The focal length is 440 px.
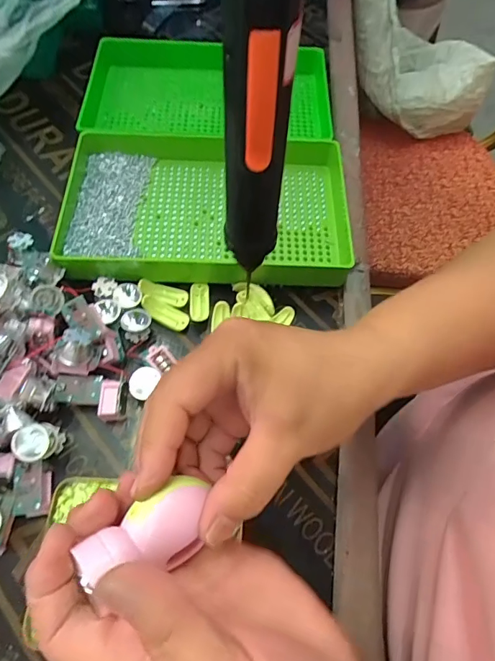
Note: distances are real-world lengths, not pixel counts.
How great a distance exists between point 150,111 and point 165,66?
6.7 cm

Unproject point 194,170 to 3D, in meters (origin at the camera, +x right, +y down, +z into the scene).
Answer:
(-0.052, -0.158, 0.439)

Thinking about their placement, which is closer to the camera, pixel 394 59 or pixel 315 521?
pixel 315 521

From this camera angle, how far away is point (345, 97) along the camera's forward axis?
1.620 feet

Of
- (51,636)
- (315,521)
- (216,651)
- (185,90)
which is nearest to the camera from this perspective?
(216,651)

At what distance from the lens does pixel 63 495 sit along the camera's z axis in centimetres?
30.1

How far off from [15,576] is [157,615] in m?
0.191

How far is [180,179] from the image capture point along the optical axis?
43.3cm

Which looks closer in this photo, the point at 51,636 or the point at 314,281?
the point at 51,636

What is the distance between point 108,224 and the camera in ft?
1.305

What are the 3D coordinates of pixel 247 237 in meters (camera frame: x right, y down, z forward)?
(0.000, -0.059, 0.280)

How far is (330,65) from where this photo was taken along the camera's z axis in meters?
0.524

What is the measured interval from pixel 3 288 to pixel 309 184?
0.947 feet

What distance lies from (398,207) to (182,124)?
47.7 centimetres

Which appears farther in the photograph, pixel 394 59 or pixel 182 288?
pixel 394 59

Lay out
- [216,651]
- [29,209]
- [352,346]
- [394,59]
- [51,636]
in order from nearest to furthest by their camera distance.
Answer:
[216,651], [51,636], [352,346], [29,209], [394,59]

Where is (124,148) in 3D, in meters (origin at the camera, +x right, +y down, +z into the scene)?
(-0.120, -0.177, 0.433)

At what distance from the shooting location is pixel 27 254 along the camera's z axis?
0.388 meters

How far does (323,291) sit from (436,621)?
0.246 metres

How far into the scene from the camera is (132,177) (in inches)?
16.80

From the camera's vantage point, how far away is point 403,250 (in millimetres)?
762

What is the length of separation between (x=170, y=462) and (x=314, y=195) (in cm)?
31.8

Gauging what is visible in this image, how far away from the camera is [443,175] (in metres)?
0.851
